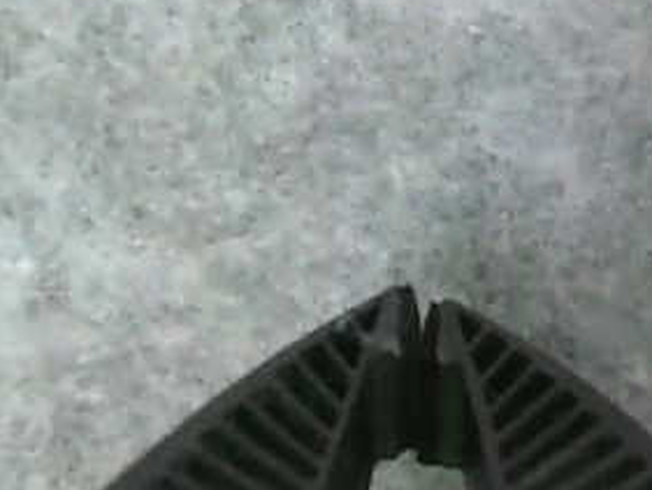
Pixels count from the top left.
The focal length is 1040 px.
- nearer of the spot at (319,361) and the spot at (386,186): The spot at (319,361)
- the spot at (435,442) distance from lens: 12.3 centimeters
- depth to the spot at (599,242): 13.6 centimeters
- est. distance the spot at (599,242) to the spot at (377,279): 3.0 centimeters
